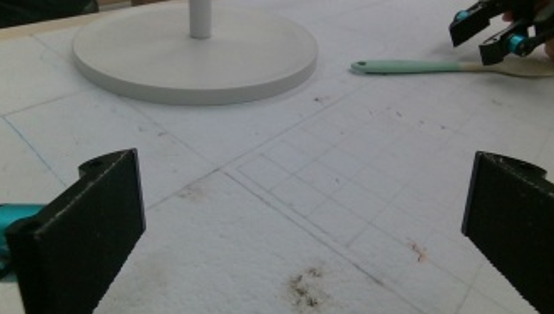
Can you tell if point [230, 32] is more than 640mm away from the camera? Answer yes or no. No.
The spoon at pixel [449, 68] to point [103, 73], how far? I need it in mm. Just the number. 306
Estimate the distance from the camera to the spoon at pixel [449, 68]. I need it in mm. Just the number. 351
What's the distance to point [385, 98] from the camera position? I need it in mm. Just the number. 295
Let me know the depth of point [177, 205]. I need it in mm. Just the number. 174
